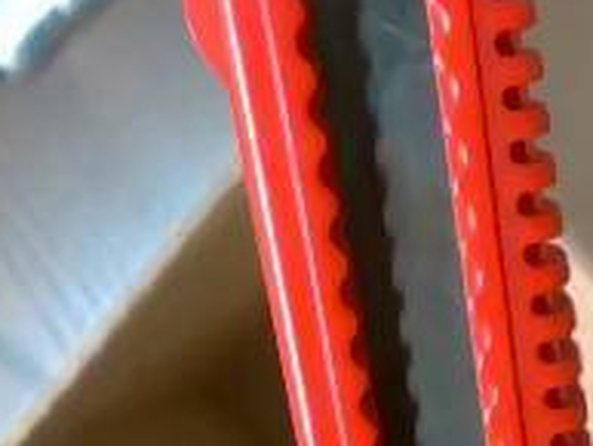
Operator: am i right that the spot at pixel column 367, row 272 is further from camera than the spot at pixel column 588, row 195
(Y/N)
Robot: N
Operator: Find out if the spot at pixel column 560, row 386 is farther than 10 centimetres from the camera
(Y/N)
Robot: N
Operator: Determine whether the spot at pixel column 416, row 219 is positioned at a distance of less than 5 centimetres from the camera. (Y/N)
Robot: N
